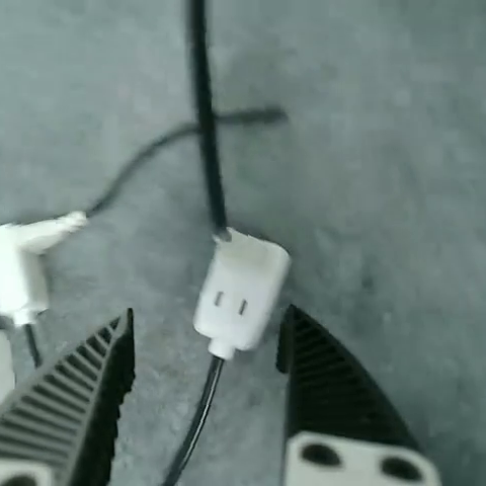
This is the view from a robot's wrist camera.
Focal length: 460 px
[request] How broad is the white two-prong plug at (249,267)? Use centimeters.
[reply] ~3.3 centimeters
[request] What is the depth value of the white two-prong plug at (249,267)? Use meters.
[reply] ~0.203 meters
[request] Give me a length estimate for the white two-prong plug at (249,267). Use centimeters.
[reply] ~5.6 centimeters
